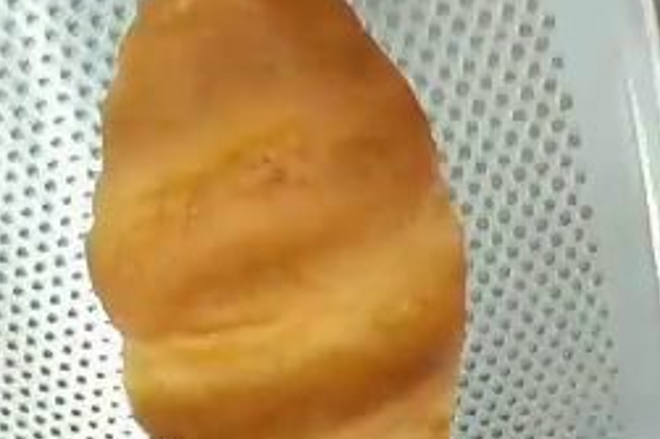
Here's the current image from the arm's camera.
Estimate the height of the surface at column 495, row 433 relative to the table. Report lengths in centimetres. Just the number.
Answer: 0.0
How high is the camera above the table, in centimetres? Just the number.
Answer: 29.3
